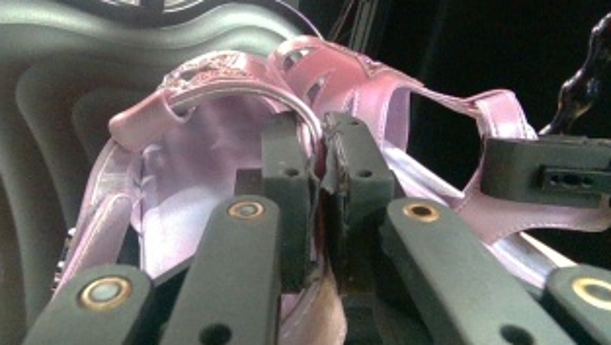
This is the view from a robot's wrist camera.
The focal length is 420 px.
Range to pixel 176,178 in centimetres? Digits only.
13.2

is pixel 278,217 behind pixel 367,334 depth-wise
No.

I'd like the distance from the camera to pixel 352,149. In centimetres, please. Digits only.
9.7

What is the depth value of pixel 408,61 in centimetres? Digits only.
142.2

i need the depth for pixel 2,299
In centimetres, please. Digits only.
15.1

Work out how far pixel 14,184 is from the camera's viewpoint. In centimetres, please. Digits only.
17.4

